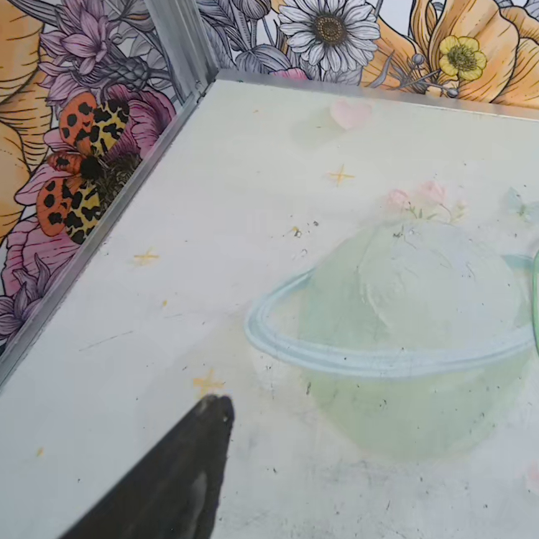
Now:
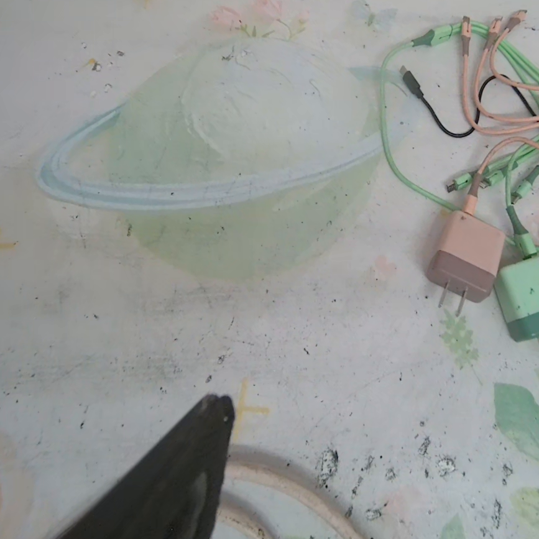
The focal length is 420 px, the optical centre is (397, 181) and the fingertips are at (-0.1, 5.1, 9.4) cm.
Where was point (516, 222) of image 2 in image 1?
out of view
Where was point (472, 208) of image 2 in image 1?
out of view
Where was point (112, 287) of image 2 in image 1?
[290, 443]
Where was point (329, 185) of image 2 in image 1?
[482, 374]
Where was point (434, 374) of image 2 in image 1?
out of view
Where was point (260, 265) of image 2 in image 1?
[416, 449]
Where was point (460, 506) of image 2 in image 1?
out of view
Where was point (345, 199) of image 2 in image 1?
[498, 392]
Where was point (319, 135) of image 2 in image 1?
[474, 319]
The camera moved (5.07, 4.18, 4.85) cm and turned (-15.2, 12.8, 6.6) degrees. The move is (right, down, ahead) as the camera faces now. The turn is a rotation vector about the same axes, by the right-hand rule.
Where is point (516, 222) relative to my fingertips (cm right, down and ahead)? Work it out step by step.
Match in image 1: out of view, so can't triangulate
Depth by eye ~ 30.5 cm
Right of the camera ~ 8.7 cm
Down from the camera ~ 2.8 cm
Offset = (right, down, depth) - fingertips = (8.7, 2.8, 30.5) - (-0.1, 5.1, 9.4) = (8.8, -2.3, 21.1) cm
Between the fingers? no
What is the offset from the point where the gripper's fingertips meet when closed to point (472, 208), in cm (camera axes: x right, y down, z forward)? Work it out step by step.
Match in image 1: out of view, so can't triangulate
Depth by eye ~ 30.3 cm
Right of the camera = (x - centre x) * depth / focal length = (472 - 397) * 30.3 / 420 = 5.4 cm
Down from the camera = (y - centre y) * depth / focal length = (208 - 181) * 30.3 / 420 = 1.9 cm
Offset = (right, down, depth) - fingertips = (5.4, 1.9, 30.3) - (-0.1, 5.1, 9.4) = (5.5, -3.2, 20.9) cm
Between the fingers? no
